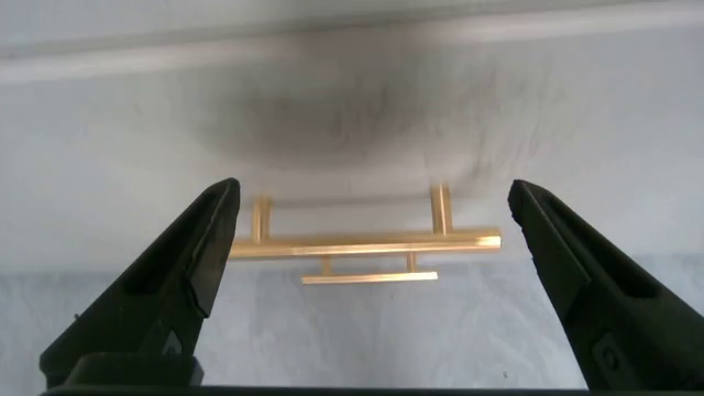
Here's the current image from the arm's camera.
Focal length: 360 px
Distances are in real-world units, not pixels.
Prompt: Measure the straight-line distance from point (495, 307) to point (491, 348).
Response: 6.4 cm

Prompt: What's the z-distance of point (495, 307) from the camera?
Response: 58.9 cm

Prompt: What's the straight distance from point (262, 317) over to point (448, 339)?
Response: 32.3 cm

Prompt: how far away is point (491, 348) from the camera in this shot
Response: 57.3 cm

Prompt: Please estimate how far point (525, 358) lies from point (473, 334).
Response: 8.3 cm

